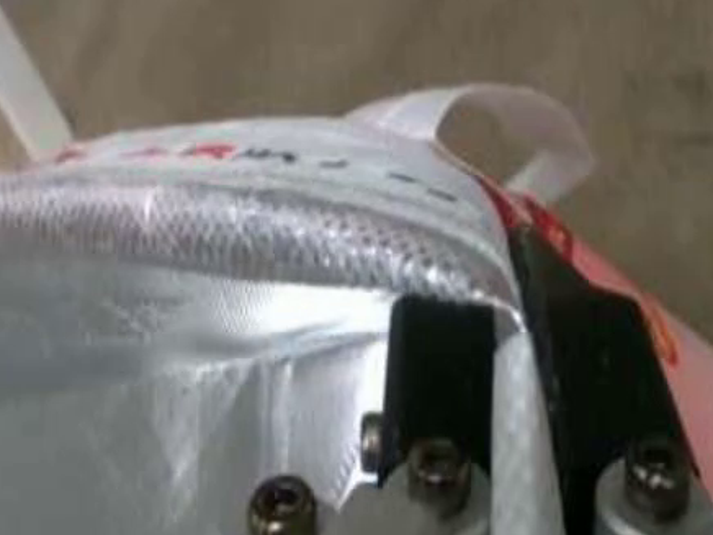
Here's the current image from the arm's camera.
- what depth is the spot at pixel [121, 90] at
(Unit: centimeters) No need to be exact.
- 103 cm
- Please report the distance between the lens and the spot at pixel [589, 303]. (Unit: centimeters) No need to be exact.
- 12 cm
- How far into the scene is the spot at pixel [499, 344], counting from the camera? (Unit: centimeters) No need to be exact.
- 12 cm
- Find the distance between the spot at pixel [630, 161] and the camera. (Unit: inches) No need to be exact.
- 25 in
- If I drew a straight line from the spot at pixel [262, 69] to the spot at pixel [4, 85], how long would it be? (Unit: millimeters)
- 295 mm
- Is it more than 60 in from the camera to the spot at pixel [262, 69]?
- No
